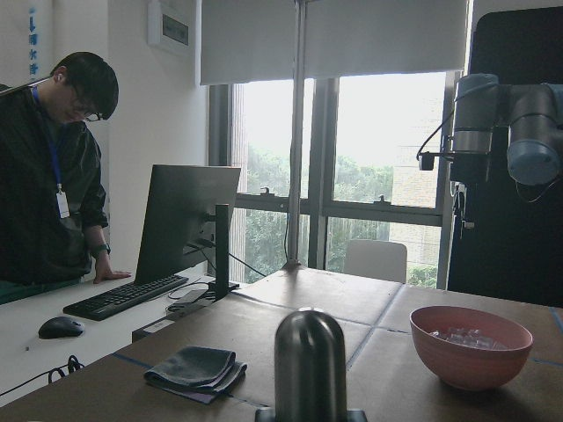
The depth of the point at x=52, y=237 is 4.5 ft.
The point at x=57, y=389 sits 2.1 ft from the camera.
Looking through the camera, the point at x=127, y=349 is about 2.6 ft away.
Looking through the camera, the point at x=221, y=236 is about 4.1 ft away.
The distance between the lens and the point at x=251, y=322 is 3.1 ft.
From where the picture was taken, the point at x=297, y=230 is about 4.8 ft away.
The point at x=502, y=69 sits 6.6 ft from the camera.
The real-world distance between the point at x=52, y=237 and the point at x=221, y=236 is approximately 2.0 ft.
